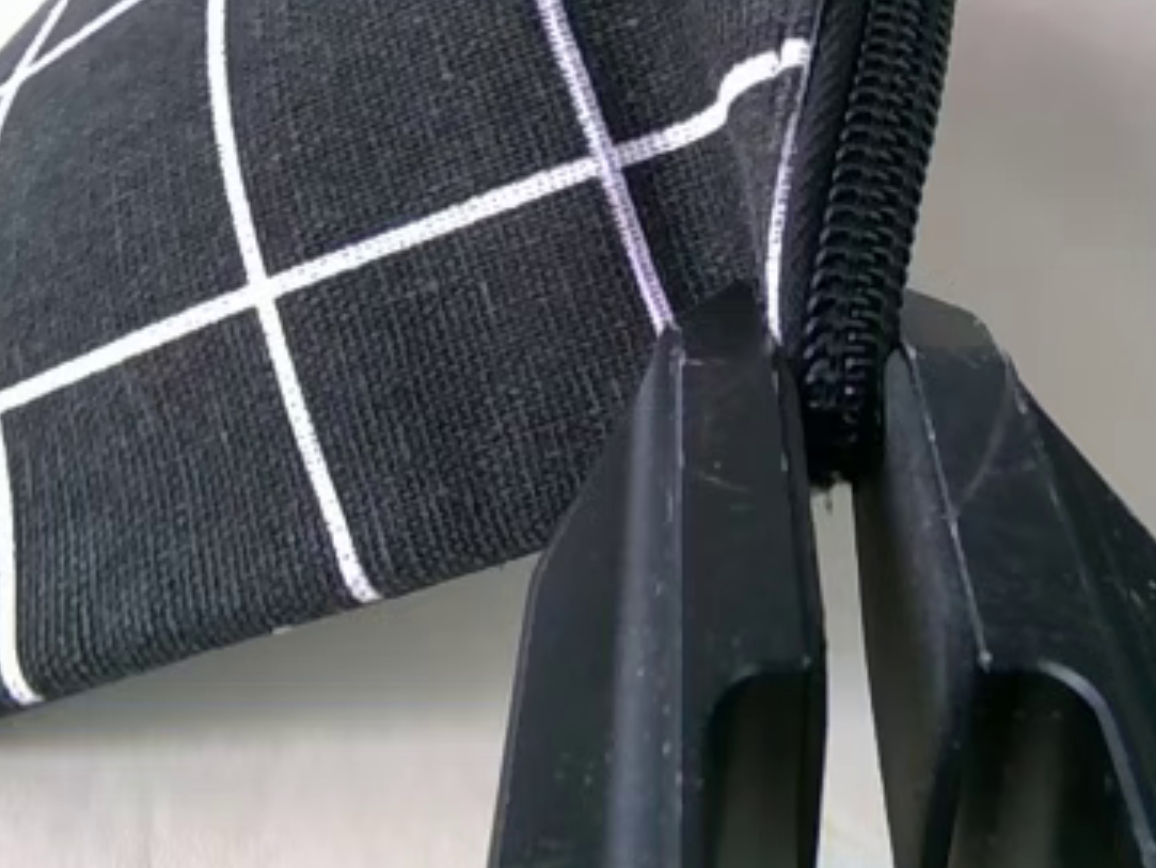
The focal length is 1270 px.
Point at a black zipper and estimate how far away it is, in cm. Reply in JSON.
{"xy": [879, 65], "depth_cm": 10.0}
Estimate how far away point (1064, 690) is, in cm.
6.1
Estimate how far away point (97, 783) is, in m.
0.148
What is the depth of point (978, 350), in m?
0.083
